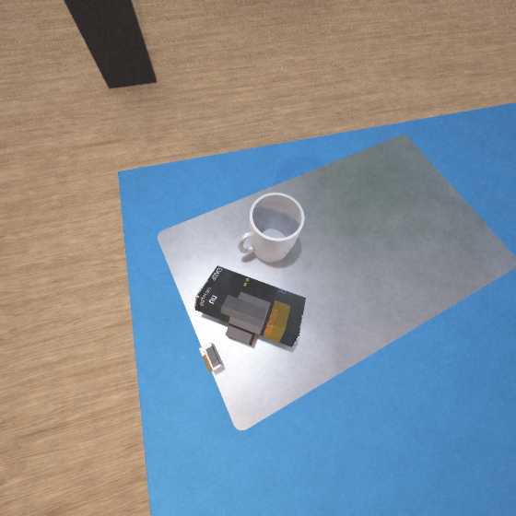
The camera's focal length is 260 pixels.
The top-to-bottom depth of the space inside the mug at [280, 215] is 0.11 metres.
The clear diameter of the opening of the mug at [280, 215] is 0.08 metres.
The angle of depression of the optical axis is 69 deg.
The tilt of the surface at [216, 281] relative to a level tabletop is 34 deg.
